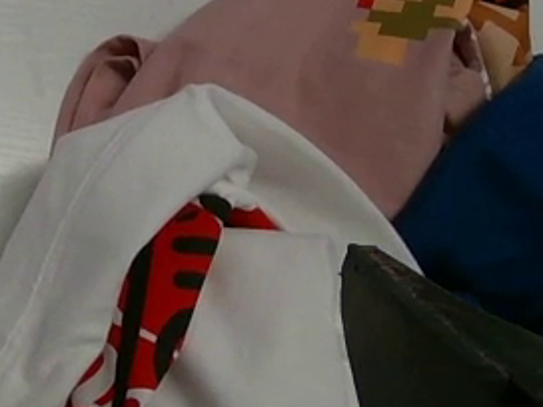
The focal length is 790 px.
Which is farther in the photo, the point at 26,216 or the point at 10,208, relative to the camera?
the point at 10,208

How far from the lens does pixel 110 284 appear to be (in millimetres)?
240

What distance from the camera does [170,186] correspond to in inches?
9.90

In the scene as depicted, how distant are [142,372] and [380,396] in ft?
0.434

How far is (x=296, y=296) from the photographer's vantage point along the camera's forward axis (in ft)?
0.881

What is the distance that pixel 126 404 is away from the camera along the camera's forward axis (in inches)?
9.65

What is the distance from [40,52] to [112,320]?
0.143m

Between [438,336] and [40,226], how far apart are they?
18.4cm

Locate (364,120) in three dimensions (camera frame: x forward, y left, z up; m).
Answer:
(0.360, -0.040, 0.037)

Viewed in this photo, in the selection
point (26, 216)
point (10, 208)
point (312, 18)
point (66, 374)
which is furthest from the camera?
point (312, 18)

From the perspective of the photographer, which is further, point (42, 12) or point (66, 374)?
point (42, 12)

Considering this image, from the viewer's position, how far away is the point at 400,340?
0.393ft

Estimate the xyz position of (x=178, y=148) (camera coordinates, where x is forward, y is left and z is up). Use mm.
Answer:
(260, 31, 18)

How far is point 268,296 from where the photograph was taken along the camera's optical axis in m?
0.267

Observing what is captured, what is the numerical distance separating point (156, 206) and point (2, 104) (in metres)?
0.115

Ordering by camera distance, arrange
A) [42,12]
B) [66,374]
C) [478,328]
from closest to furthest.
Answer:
1. [478,328]
2. [66,374]
3. [42,12]

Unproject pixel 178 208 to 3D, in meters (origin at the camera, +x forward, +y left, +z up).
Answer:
(0.250, 0.030, -0.002)

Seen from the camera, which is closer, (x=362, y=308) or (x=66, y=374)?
(x=362, y=308)

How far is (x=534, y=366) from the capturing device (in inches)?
3.66

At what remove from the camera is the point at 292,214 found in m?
0.327

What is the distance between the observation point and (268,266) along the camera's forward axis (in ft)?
0.894

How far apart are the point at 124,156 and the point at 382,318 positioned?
14.8 centimetres

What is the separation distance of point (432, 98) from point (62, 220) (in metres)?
0.185
